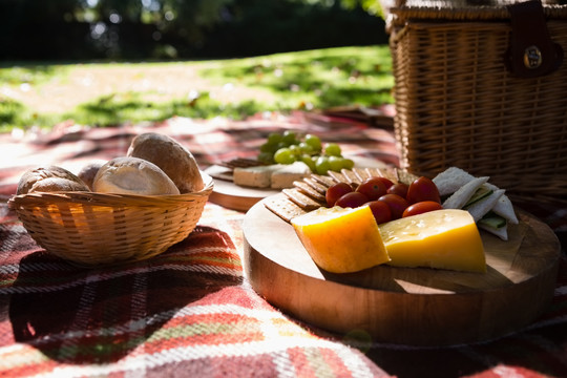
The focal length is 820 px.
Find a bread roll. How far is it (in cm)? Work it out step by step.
Location: (132, 177)
Edge pixels: (96, 175), (174, 184)
Apparent size = √((174 − 96)² + (184 − 175)²) = 79 px
Physical size ≈ 8.4 cm
Distance = focal length × physical size / apparent size = 820 × 8.4 / 79 = 87.2 cm
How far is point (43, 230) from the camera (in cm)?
85.7
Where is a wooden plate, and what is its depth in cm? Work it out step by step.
Location: (406, 289)
Edge pixels: (246, 273), (551, 295)
Apparent size = √((551 − 246)² + (295 − 273)²) = 306 px
Physical size ≈ 28.9 cm
Distance = focal length × physical size / apparent size = 820 × 28.9 / 306 = 77.4 cm
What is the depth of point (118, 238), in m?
0.86
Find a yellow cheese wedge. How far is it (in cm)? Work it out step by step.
Location: (435, 242)
Edge pixels: (382, 236), (482, 245)
Apparent size = √((482 − 382)² + (245 − 236)²) = 100 px
Physical size ≈ 9.5 cm
Distance = focal length × physical size / apparent size = 820 × 9.5 / 100 = 77.9 cm
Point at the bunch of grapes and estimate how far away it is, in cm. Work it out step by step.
Location: (303, 152)
Edge pixels: (261, 145), (353, 162)
Apparent size = √((353 − 261)² + (162 − 145)²) = 94 px
Physical size ≈ 14.6 cm
Distance = focal length × physical size / apparent size = 820 × 14.6 / 94 = 127.4 cm
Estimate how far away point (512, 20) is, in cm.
102.9
